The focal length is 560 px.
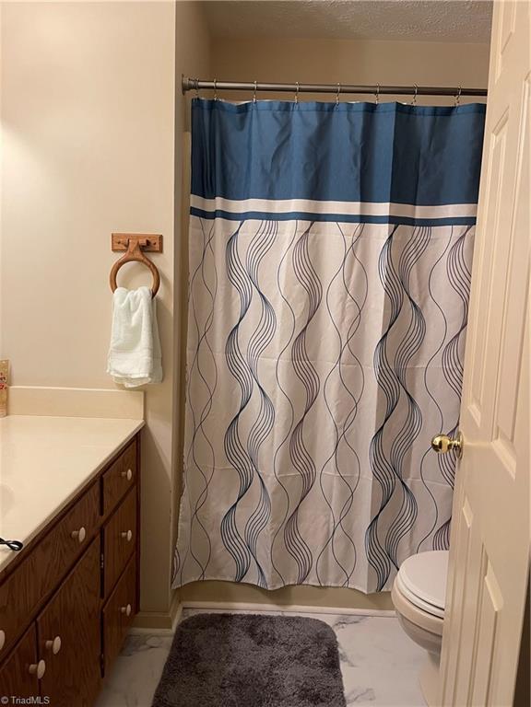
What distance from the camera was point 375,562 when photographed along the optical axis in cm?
226

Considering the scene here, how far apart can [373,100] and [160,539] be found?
2008mm

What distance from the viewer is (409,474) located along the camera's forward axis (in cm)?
222

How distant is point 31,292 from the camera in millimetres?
2006

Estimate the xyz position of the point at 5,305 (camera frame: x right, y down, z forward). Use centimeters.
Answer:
(-94, -17, 201)

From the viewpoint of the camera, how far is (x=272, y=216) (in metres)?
2.10

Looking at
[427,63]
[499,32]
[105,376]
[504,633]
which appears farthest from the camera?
[427,63]

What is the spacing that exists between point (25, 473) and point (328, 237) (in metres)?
1.31

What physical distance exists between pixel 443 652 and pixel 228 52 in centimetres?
242

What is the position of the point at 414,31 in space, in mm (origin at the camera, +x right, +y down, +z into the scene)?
(629, -1361, 2359)

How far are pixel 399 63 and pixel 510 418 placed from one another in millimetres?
2040

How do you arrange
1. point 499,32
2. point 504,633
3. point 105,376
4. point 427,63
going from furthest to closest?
point 427,63, point 105,376, point 499,32, point 504,633

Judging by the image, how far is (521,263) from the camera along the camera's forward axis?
0.92 m

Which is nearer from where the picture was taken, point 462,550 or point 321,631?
point 462,550

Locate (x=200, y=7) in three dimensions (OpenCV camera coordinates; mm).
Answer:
(-254, -1354, 2186)

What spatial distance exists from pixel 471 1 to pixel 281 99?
81cm

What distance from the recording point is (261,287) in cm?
213

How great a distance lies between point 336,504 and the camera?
2234 millimetres

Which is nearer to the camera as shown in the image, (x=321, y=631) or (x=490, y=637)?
(x=490, y=637)

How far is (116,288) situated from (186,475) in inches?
31.1

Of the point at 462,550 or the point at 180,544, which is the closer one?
the point at 462,550

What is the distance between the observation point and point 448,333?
6.96 ft

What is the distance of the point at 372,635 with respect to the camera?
2172mm
